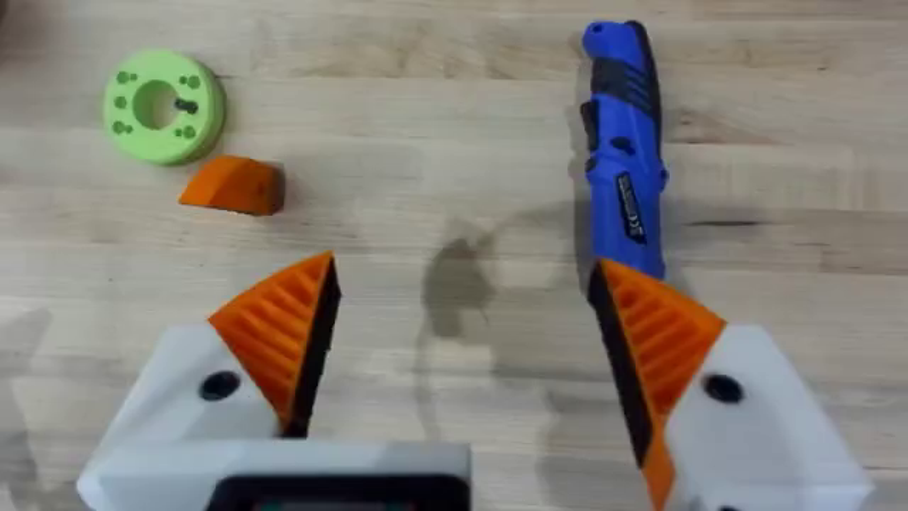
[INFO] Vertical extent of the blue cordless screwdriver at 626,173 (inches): 2
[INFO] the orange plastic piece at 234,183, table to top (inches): 3
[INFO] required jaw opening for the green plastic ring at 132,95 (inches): 4
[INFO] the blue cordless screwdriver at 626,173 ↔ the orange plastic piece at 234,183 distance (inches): 10
